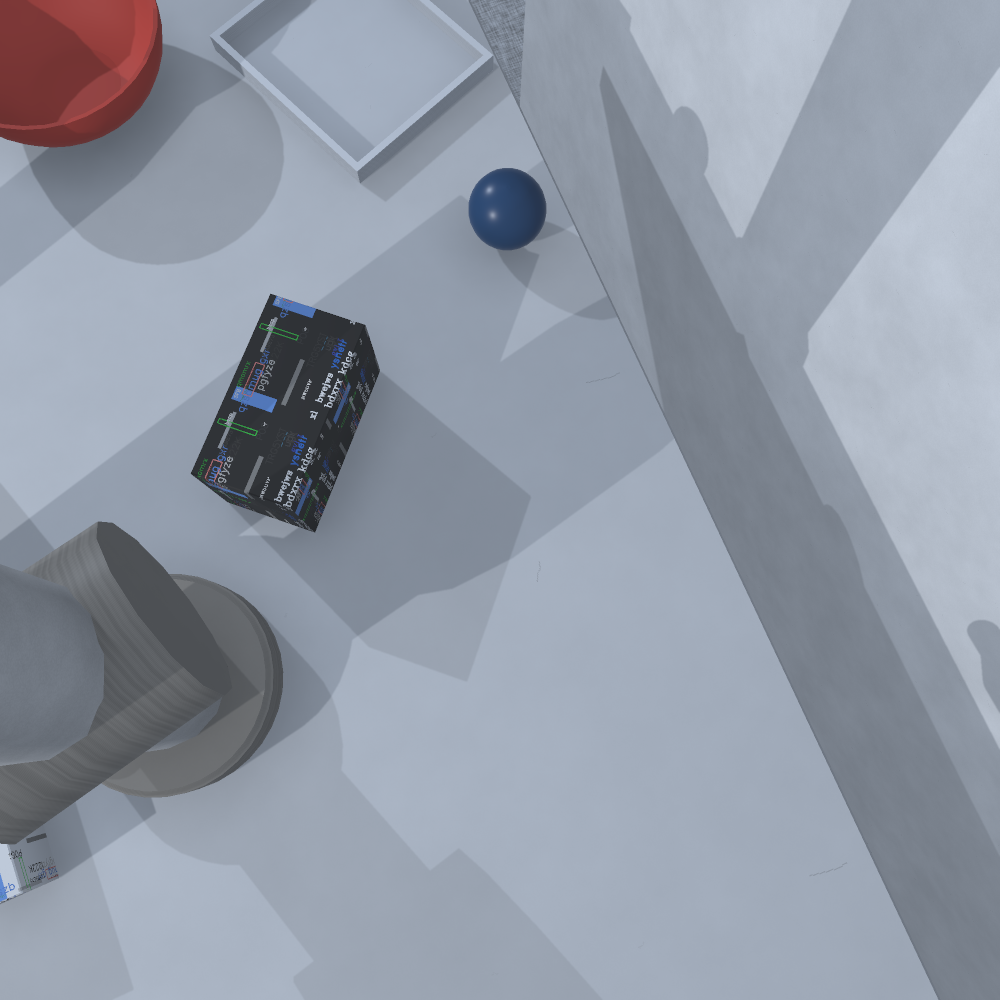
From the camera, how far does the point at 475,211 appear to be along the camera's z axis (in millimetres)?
612

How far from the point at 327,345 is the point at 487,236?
0.152 meters

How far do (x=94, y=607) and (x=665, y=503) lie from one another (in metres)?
0.376

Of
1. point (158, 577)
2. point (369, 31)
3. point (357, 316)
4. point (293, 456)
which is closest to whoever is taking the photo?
point (158, 577)

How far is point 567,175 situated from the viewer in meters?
1.125

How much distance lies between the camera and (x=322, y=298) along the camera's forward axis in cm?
64.0

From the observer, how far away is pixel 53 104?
669mm

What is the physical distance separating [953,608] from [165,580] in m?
0.547

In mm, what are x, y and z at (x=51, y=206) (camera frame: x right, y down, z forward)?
(-339, -222, 654)

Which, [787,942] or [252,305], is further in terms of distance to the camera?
[252,305]

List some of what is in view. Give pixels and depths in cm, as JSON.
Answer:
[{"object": "box", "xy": [290, 413], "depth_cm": 53.6}]

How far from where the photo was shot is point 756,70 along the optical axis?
62.5 cm

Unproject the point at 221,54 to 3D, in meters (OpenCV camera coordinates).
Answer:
(-0.220, -0.352, 0.684)

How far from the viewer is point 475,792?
0.563m

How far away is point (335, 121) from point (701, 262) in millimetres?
367

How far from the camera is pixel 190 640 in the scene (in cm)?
42.7

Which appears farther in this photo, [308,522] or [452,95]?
[452,95]

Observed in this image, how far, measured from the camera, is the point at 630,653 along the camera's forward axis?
585 millimetres
